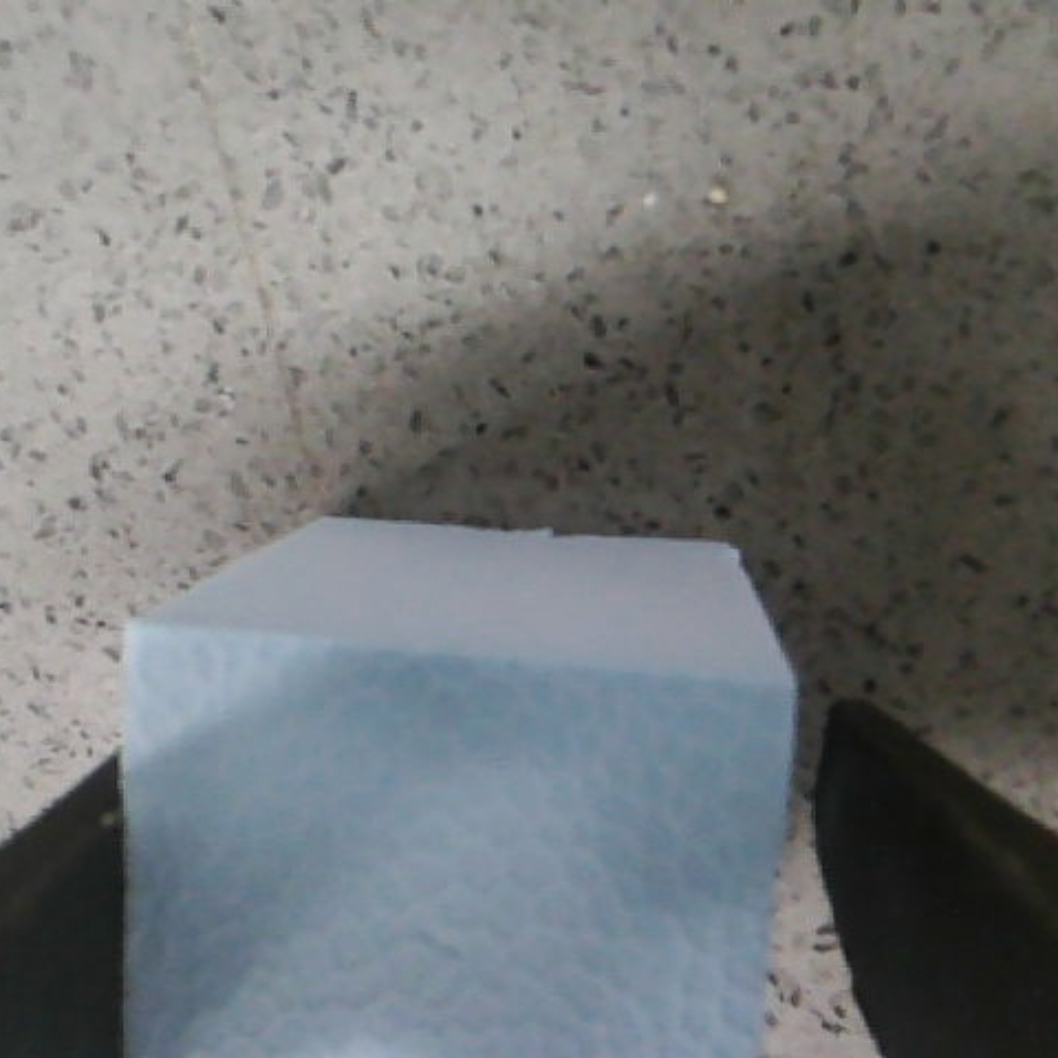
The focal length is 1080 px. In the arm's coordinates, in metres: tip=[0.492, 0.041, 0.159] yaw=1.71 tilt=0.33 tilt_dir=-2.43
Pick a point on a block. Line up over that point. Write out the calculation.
Block: pixel (459, 818)
Going straight down, the gripper lands at: (521, 801)
Offset right in the image ≈ -0.001 m
Offset up in the image ≈ 0.006 m
Image right, in the arm's axes = (cos(yaw), sin(yaw)) = (cos(1.71), sin(1.71)) = (-0.139, 0.990)
Image up, in the arm's axes = (-sin(yaw), cos(yaw)) = (-0.990, -0.139)
Move = offset right × image right + offset up × image up = -0.001 × (-0.139, 0.990) + 0.006 × (-0.990, -0.139) = (-0.006, -0.002) m
Target = tip + move = (0.492, 0.041) + (-0.006, -0.002) = (0.486, 0.039) m
Length of the move = √((-0.006)² + (-0.002)²) = 0.006 m
Lined up before the move (within 0.02 m)? 0.006 < 0.02, so yes
